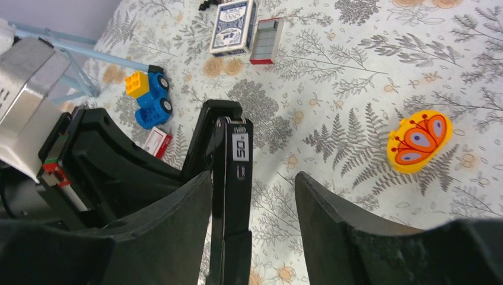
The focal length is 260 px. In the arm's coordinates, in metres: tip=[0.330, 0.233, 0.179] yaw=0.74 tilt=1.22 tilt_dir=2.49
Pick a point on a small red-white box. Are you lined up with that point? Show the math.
Small red-white box: pixel (158, 142)
Spot straight below the gripper: (321, 200)
Offset right in the picture ~ -0.250 m
Offset up in the picture ~ 0.102 m
Picture right, in the arm's axes = (cos(yaw), sin(yaw)) = (cos(0.74), sin(0.74)) = (0.738, 0.674)
Picture up, in the arm's axes = (-sin(yaw), cos(yaw)) = (-0.674, 0.738)
Move = offset right * picture right + offset up * picture up = -0.250 * (0.738, 0.674) + 0.102 * (-0.674, 0.738) = (-0.253, -0.093) m
Target = tip + move = (0.330, 0.233) + (-0.253, -0.093) = (0.077, 0.140) m
Distance to move = sqrt((-0.253)**2 + (-0.093)**2) = 0.270 m
Lined up (within 0.02 m)? 0.270 >= 0.02, so no
